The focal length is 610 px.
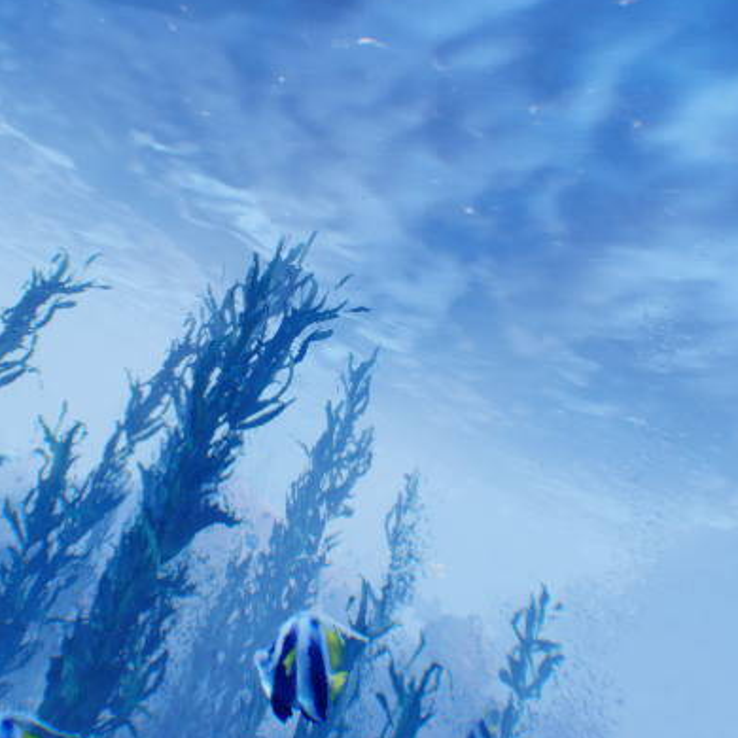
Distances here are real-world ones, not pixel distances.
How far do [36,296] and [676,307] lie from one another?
12861mm

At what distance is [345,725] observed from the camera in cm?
761

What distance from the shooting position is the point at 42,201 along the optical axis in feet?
77.9

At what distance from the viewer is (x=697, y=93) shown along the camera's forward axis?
335 inches

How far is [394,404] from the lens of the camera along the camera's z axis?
114 ft

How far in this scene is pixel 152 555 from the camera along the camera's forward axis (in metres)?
5.82

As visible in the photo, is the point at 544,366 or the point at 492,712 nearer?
the point at 492,712

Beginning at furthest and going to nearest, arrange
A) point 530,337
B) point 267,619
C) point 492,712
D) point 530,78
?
1. point 530,337
2. point 267,619
3. point 492,712
4. point 530,78

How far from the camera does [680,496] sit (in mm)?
29997

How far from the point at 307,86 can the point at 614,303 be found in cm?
873

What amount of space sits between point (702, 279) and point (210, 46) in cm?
1061

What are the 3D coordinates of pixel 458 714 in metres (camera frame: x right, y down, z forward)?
(2.22, 9.02, 17.14)

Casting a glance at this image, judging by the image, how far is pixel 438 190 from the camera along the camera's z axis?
1284 cm

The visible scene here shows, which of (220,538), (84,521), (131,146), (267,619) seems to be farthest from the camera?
(220,538)

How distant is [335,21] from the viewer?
9252 millimetres

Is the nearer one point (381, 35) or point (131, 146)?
point (381, 35)

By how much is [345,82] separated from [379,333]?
45.1 feet

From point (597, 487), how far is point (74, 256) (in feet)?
101

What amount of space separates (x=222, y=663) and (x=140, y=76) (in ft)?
39.9

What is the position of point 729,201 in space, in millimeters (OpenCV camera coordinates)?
(5741, -2758, 10335)

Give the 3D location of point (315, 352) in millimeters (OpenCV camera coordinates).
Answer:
(-2889, -907, 30650)

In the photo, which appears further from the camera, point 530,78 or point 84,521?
point 530,78

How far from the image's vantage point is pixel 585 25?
315 inches
